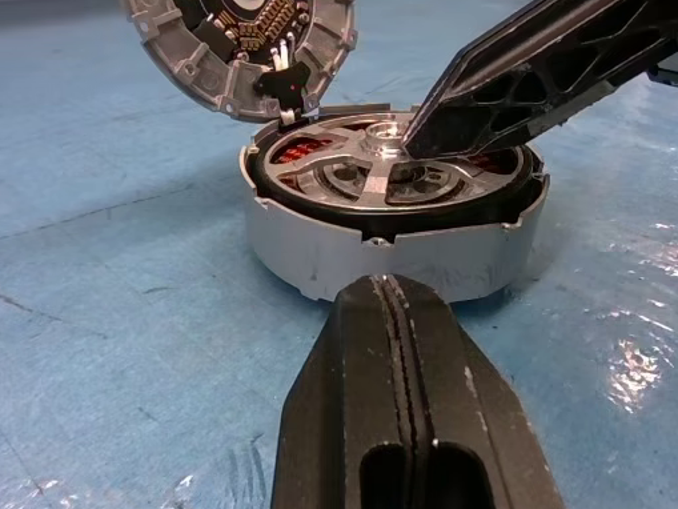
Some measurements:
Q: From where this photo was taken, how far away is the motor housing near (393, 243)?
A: 130 millimeters
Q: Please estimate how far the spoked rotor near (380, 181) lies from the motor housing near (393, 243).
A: 23 millimeters
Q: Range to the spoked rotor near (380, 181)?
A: 145 millimeters
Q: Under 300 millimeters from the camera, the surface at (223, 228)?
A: yes
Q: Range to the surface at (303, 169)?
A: 154 millimeters
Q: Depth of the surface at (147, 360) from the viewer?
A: 134 millimeters
